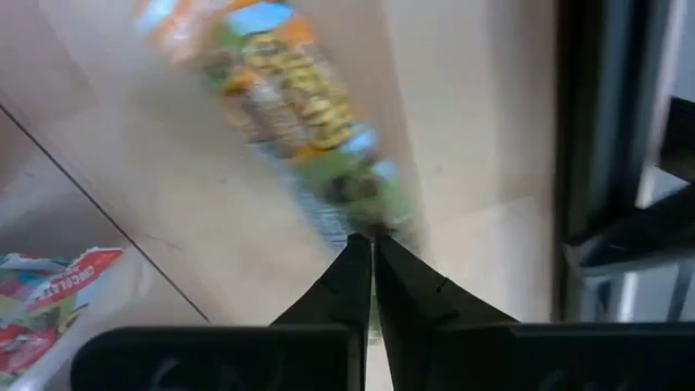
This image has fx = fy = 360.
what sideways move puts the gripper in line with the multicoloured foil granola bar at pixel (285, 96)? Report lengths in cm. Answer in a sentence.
Measured sideways from the fingers, the position of the multicoloured foil granola bar at pixel (285, 96) is 2.6 centimeters left.
